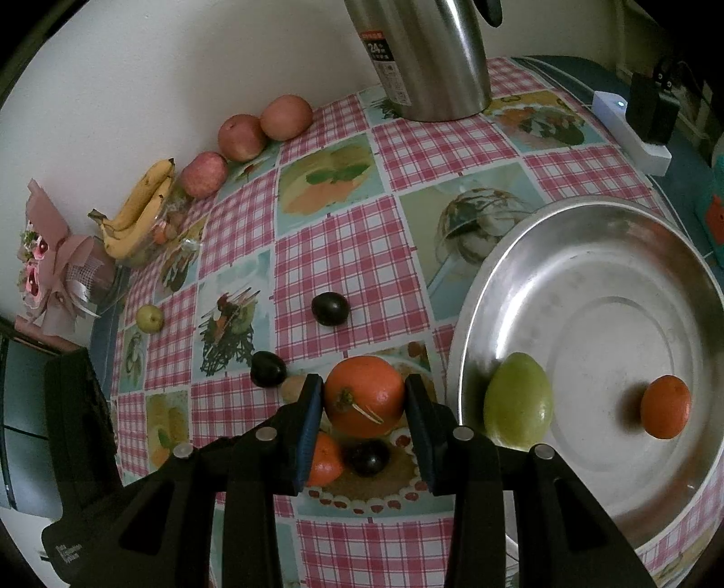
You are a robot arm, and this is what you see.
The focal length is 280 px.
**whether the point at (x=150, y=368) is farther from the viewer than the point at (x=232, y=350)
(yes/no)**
Yes

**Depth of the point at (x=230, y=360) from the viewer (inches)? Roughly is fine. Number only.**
9

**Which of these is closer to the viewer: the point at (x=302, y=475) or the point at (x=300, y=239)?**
point at (x=302, y=475)

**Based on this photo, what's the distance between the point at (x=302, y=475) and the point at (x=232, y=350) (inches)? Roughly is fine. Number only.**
8

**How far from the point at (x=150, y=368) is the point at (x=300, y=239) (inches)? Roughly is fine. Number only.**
11

